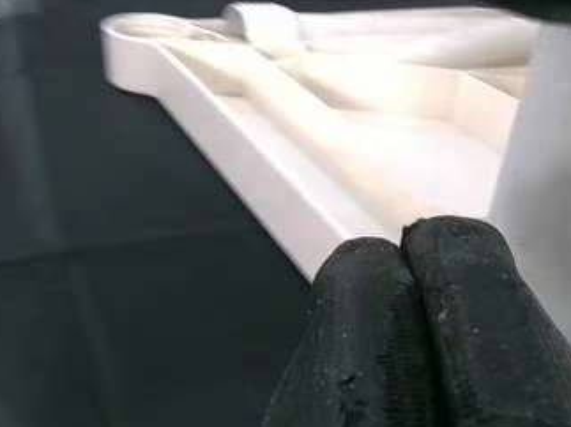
Measured from the camera, the point at 248,339 sits behind the point at 476,302 by 17 centimetres.
Measured from the camera, the point at 237,175 sits behind the point at 479,300 by 24 centimetres.
Measured from the camera, the point at 315,161 sits behind the point at 83,350 by 5 centimetres.
Looking through the camera, the point at 347,161 is about 27 centimetres away.
